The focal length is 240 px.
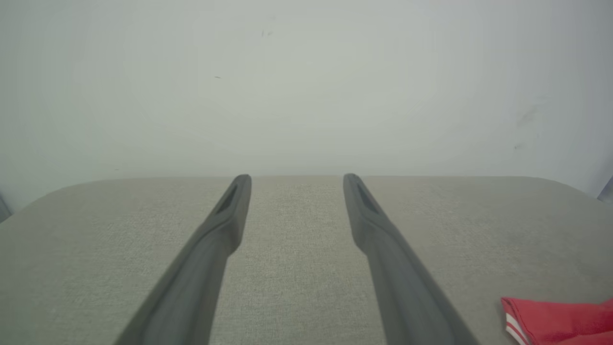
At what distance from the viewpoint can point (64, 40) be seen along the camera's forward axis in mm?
452

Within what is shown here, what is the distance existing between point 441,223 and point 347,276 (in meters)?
0.179

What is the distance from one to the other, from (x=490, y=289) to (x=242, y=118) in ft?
1.733

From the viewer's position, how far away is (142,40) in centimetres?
46.7

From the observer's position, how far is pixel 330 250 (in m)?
0.279

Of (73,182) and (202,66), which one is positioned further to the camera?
(73,182)

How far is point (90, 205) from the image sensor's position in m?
0.345

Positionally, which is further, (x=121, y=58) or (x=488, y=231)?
(x=121, y=58)

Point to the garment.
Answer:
(560, 318)

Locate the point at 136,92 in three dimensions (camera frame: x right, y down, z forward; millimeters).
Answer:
(-373, -159, 509)

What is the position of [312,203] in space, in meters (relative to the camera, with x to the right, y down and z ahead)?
(0.011, 0.062, 0.368)

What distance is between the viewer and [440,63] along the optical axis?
546mm

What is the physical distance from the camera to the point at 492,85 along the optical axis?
0.583 metres

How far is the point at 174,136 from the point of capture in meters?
0.561

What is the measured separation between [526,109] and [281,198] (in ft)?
2.368

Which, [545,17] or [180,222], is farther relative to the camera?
[545,17]

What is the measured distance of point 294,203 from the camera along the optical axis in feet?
1.194

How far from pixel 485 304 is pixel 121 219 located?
0.448 metres
